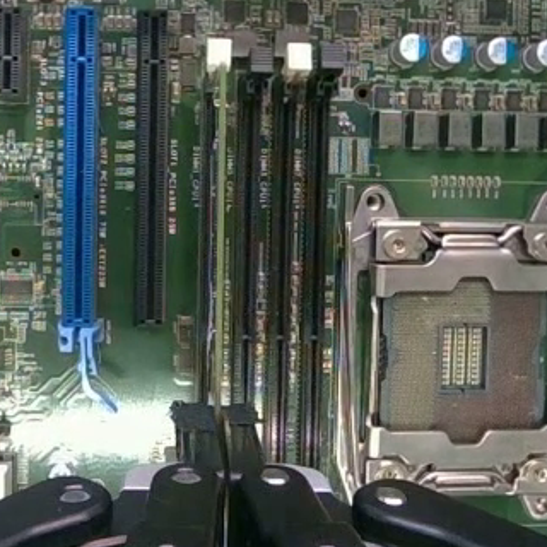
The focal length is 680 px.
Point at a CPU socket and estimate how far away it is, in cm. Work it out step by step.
Position in the image: (465, 387)
Edge pixels: (465, 492), (473, 219)
Size in pixels = sqrt((473 - 465)^2 + (492 - 219)^2) = 273 px
Physical size ≈ 8.3 cm
Depth = focal length * physical size / size in pixels = 680 * 8.3 / 273 = 20.7 cm
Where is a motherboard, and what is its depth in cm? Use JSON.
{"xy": [84, 156], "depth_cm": 19.3}
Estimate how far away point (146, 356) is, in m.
0.20
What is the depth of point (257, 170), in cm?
20.0
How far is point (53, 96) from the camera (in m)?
0.20
